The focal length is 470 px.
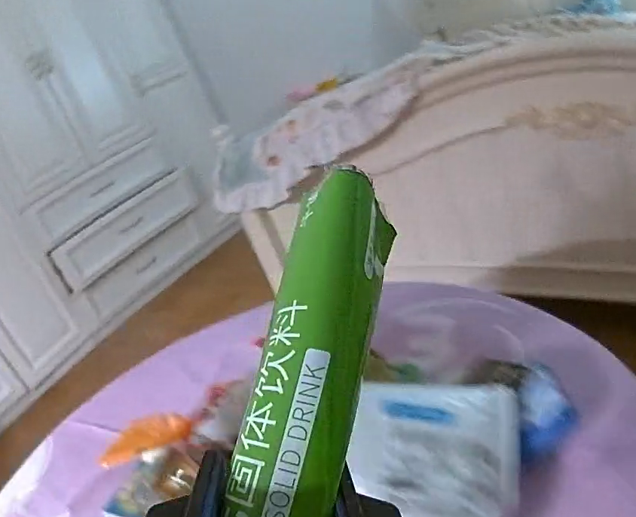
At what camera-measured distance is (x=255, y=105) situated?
2.796 meters

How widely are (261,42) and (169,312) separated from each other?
5.721 ft

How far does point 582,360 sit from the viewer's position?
0.280 m

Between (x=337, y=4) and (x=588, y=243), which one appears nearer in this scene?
(x=588, y=243)

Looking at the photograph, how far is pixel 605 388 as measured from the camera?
9.92 inches

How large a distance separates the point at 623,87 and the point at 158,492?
940mm

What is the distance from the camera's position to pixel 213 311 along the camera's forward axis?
6.238 ft

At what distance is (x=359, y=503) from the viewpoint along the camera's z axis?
0.298 ft

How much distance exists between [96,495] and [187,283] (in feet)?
6.688

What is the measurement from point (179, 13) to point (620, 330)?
274.4 cm

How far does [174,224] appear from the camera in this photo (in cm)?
244.5

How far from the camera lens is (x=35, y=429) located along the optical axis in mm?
1561

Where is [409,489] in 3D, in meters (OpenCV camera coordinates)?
(0.045, 0.105, 0.196)

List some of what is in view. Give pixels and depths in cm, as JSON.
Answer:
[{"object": "orange wrapper", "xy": [150, 434], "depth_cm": 31.9}, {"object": "green drink sachet", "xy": [308, 396], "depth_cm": 10.4}, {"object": "white-and-blue packet", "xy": [444, 449], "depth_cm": 21.2}]

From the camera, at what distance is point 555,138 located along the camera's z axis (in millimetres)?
835

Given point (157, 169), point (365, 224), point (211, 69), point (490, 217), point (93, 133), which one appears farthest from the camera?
point (211, 69)

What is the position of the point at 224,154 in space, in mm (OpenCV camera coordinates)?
(-256, -302, 1284)
